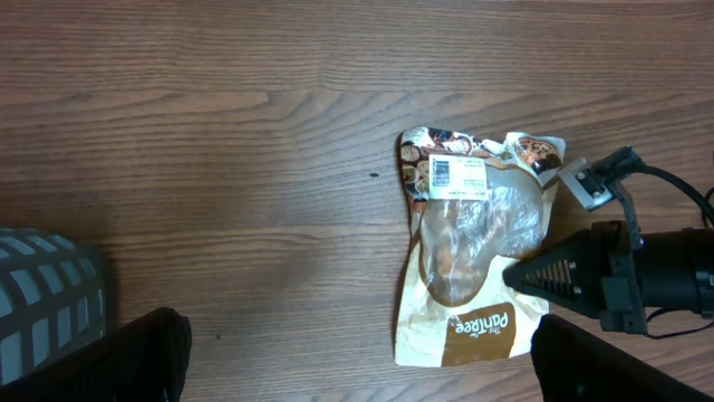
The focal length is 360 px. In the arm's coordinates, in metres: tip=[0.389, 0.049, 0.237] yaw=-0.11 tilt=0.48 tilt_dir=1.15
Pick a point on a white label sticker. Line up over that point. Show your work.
White label sticker: at (457, 172)
Where the gripper would land: (317, 237)
Error right in the image ≈ 0.125 m
Error up in the image ≈ 0.060 m
Image right, in the arm's axes = (cos(yaw), sin(yaw)) = (cos(-0.11), sin(-0.11)) = (0.994, -0.110)
Image up, in the arm's axes = (-sin(yaw), cos(yaw)) = (0.110, 0.994)
Move = error right * image right + error up * image up = 0.125 * (0.994, -0.110) + 0.060 * (0.110, 0.994) = (0.131, 0.046) m
New position = tip + move = (0.389, 0.049) + (0.131, 0.046) = (0.520, 0.095) m
Length of the move = sqrt(0.131^2 + 0.046^2) = 0.139 m
Lined up before moving (within 0.02 m)? 0.139 >= 0.02, so no
